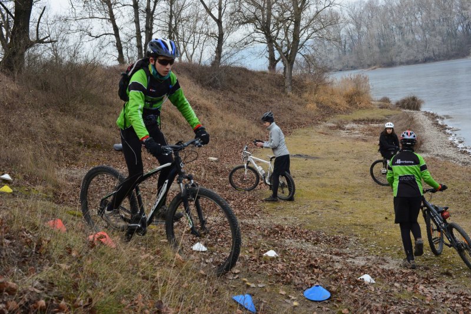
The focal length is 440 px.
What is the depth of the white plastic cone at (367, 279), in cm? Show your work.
Edges: (360, 276), (375, 282)
Real span ≈ 21.1 cm
Span in pixels = sqrt((375 - 360)^2 + (282 - 276)^2) = 16 px
Depth = focal length * real span / span in pixels = 440 * 21.1 / 16 = 580.2 cm
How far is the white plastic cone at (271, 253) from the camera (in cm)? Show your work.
Edges: (263, 253), (278, 255)
Real span ≈ 20.3 cm
Span in pixels = sqrt((278 - 263)^2 + (255 - 253)^2) = 15 px
Depth = focal length * real span / span in pixels = 440 * 20.3 / 15 = 595.5 cm
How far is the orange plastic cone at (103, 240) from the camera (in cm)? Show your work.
Edges: (88, 237), (115, 245)
Real span ≈ 29.2 cm
Span in pixels = sqrt((115 - 88)^2 + (245 - 237)^2) = 28 px
Depth = focal length * real span / span in pixels = 440 * 29.2 / 28 = 458.9 cm
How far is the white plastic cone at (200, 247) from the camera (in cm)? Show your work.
Edges: (191, 248), (207, 248)
Real span ≈ 17.7 cm
Span in pixels = 207 - 191 = 16 px
Depth = focal length * real span / span in pixels = 440 * 17.7 / 16 = 486.8 cm
